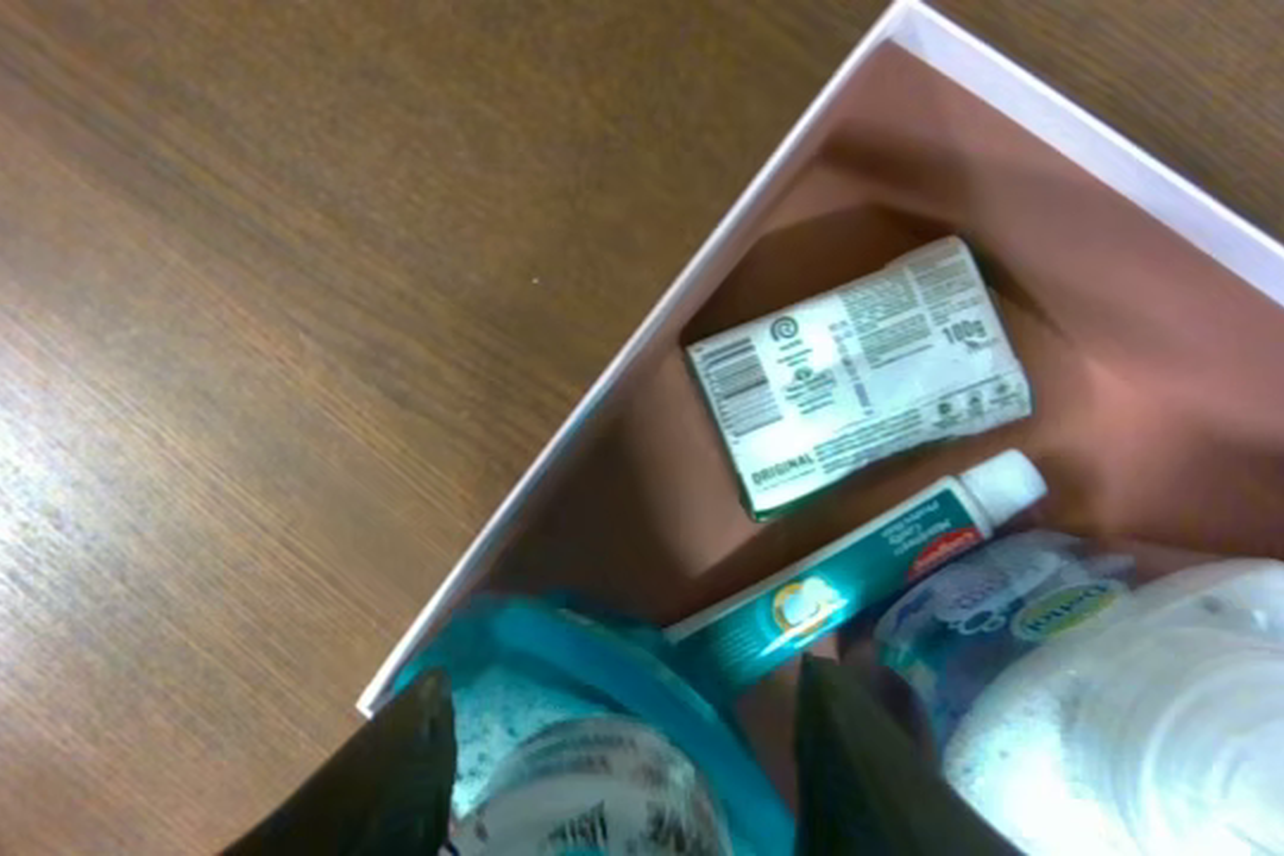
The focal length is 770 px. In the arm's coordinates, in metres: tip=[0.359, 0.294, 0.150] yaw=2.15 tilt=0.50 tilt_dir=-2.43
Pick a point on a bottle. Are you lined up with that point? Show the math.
Bottle: pixel (1144, 709)
Where the gripper would land: (631, 564)
Gap right in the image ≈ 0.086 m
Gap up in the image ≈ -0.009 m
Image right, in the arm's axes = (cos(yaw), sin(yaw)) = (cos(2.15), sin(2.15)) = (-0.547, 0.837)
Image up, in the arm's axes = (-sin(yaw), cos(yaw)) = (-0.837, -0.547)
Move = gap right × image right + gap up × image up = 0.086 × (-0.547, 0.837) + (-0.009) × (-0.837, -0.547) = (-0.040, 0.077) m
Goal = tip + move = (0.359, 0.294) + (-0.040, 0.077) = (0.319, 0.371) m
Length of the move = √((-0.040)² + 0.077²) = 0.087 m
Lined up (within 0.02 m)? 0.087 ≥ 0.02, so no
